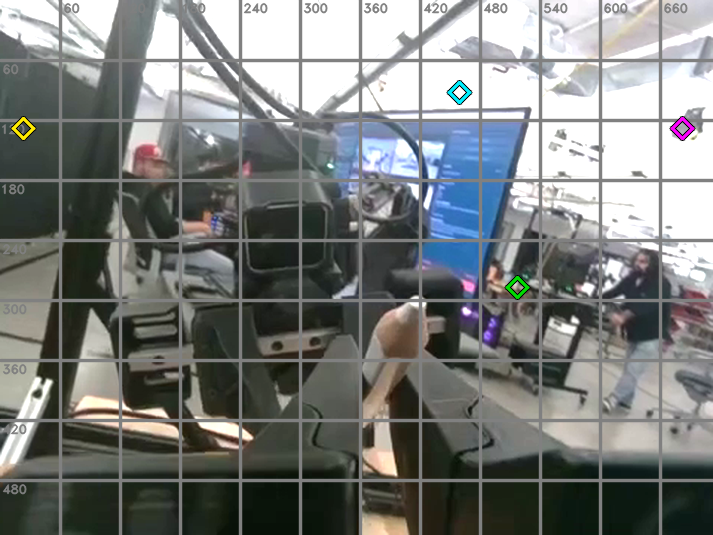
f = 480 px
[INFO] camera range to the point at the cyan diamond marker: 4.40 meters.
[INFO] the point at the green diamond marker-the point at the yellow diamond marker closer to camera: The point at the yellow diamond marker.
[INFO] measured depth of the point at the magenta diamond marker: 4.60 meters.
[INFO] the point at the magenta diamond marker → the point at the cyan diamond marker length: 2.09 meters.
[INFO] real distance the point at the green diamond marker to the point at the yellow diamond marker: 4.67 meters.
